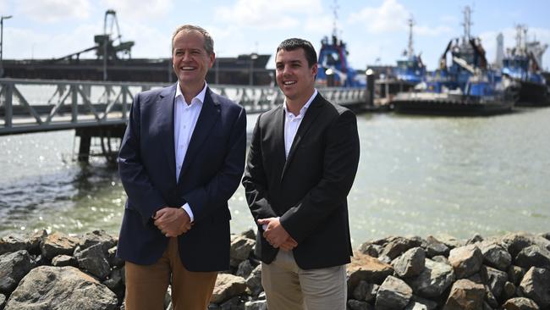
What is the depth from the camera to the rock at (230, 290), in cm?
388.9
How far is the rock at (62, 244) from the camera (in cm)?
415.6
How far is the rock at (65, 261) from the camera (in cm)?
399.6
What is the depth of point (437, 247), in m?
4.703
